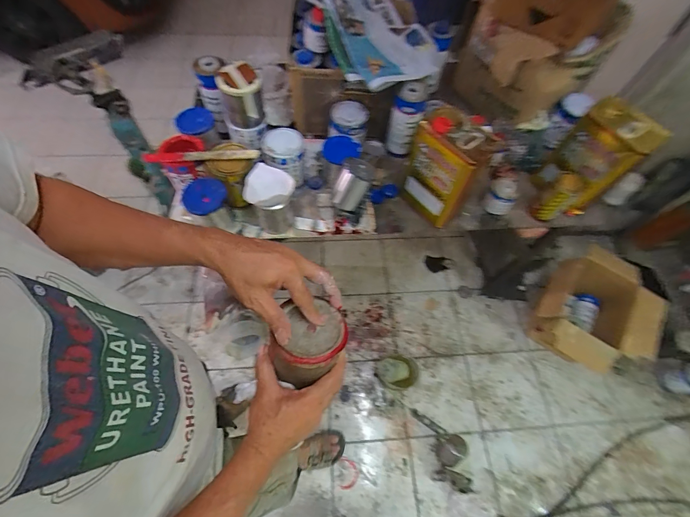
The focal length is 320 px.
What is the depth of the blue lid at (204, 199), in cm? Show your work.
Endpoints: (182, 196), (227, 196)
Physical size ≈ 10.7 cm
Size in pixels = 227 - 182 = 45 px
Distance = focal length · physical size / size in pixels = 320 · 10.7 / 45 = 76.1 cm
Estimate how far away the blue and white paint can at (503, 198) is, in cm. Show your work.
Endpoints: (501, 177), (500, 216)
Physical size ≈ 10.8 cm
Size in pixels = √((501 - 500)² + (216 - 177)²) = 39 px
Distance = focal length · physical size / size in pixels = 320 · 10.8 / 39 = 88.6 cm
